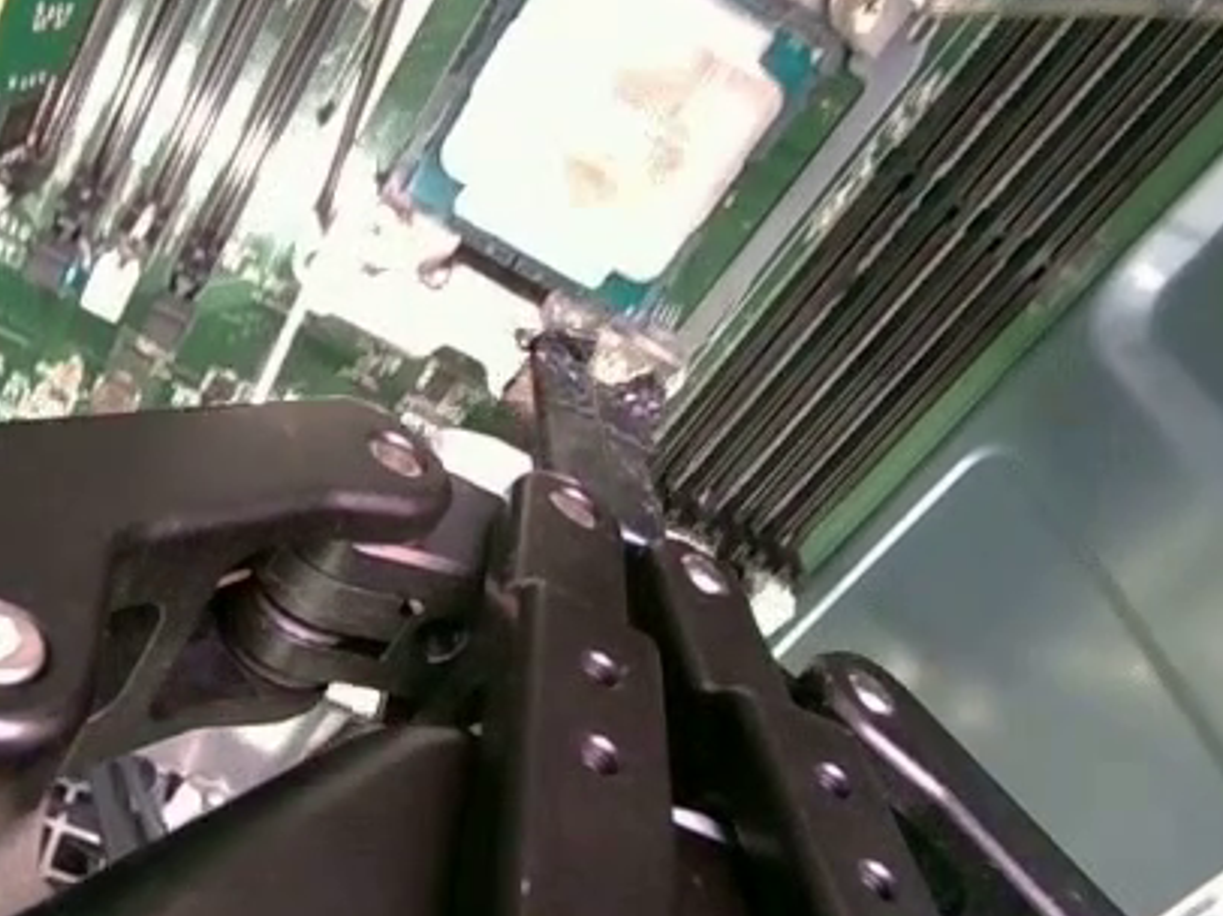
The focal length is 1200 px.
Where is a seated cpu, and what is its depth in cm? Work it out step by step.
Location: (619, 88)
Opposite edges: (481, 22), (749, 173)
Size in pixels = √((749 − 481)² + (173 − 22)²) = 308 px
True size ≈ 4.8 cm
Distance from the camera = focal length × true size ÷ size in pixels = 1200 × 4.8 ÷ 308 = 18.7 cm
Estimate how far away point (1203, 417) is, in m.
0.181
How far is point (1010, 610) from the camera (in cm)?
19.8
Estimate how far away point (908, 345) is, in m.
0.212
